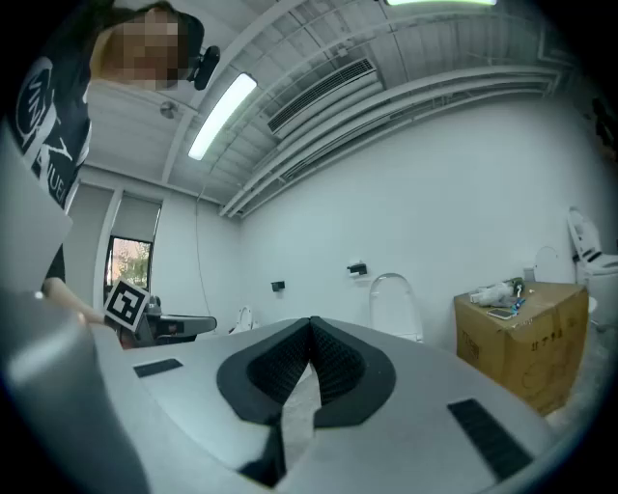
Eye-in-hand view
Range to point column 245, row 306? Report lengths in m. Maybe 1.882 m.
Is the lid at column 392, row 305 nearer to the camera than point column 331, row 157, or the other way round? The nearer one is the lid at column 392, row 305.
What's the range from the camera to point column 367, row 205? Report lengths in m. Around 1.443 m.
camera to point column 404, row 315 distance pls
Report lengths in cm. 91.8 cm from the camera.
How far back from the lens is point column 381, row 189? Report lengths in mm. Maybe 1375 mm.
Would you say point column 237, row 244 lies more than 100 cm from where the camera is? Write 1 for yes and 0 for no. 1
